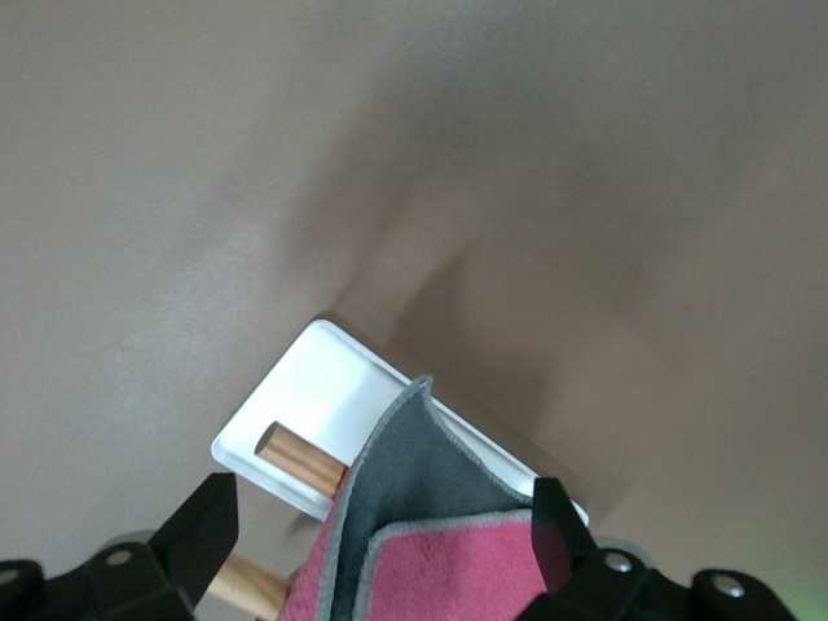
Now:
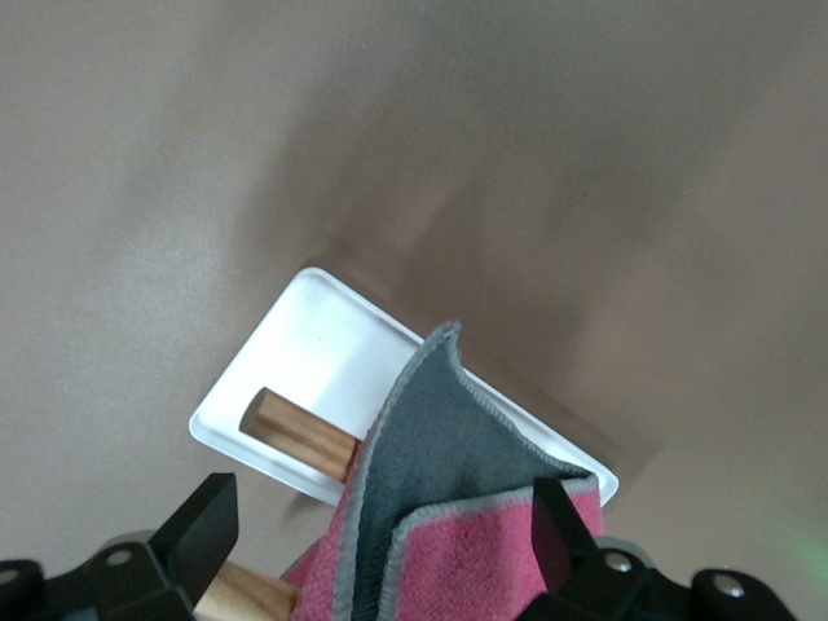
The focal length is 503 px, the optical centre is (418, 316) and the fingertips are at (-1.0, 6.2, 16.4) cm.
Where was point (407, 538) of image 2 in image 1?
[380, 546]
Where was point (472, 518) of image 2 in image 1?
[435, 535]
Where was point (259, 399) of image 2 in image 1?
[270, 430]
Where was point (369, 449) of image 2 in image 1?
[353, 474]
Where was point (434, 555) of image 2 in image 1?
[401, 562]
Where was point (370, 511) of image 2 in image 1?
[352, 524]
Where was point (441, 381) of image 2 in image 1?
[418, 421]
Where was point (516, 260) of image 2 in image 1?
[496, 319]
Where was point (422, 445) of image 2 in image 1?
[399, 473]
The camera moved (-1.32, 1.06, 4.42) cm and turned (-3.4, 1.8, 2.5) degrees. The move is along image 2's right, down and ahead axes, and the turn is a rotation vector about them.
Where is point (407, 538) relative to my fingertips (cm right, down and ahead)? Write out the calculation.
Match in image 1: (380, 546)
Lens distortion: small
Corrected for the turn = (380, 546) rotated by (3.4, -1.8, -2.5) degrees = (374, 513)
Disparity in x = 374 - 407 = -33 px
Pixels from centre = 374 - 418 = -44 px
Depth = (focal length * move right - pixels from centre * move ahead) / disparity = (503 * (-1.32) - (-44) * 4.42) / (-33) = (-663.96 - (-194.48)) / (-33) = -469.48 / (-33) = 14.2 cm
Right of the camera = (x - centre x) * depth / focal length = (407 - 418) * 14.2 / 503 = -0.3 cm
Down from the camera = (y - centre y) * depth / focal length = (538 - 316) * 14.2 / 503 = 6.3 cm
Offset = (right, down, depth) - fingertips = (-0.3, 6.3, 14.2) - (-1.0, 6.2, 16.4) = (0.7, 0.1, -2.2) cm
If I closed now, would that point be between the fingertips? yes
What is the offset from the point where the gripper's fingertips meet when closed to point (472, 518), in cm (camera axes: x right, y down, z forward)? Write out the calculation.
Match in image 1: (435, 535)
Lens distortion: small
Corrected for the turn = (435, 535) rotated by (3.4, -1.8, -2.5) degrees = (428, 500)
Disparity in x = 428 - 472 = -44 px
Pixels from centre = 428 - 418 = 10 px
Depth = (focal length * move right - pixels from centre * move ahead) / disparity = (503 * (-1.32) - 10 * 4.42) / (-44) = (-663.96 - 44.2) / (-44) = -708.16 / (-44) = 16.1 cm
Right of the camera = (x - centre x) * depth / focal length = (472 - 418) * 16.1 / 503 = 1.7 cm
Down from the camera = (y - centre y) * depth / focal length = (518 - 316) * 16.1 / 503 = 6.5 cm
Offset = (right, down, depth) - fingertips = (1.7, 6.5, 16.1) - (-1.0, 6.2, 16.4) = (2.7, 0.3, -0.3) cm
If I closed now, would that point be between the fingertips? maybe
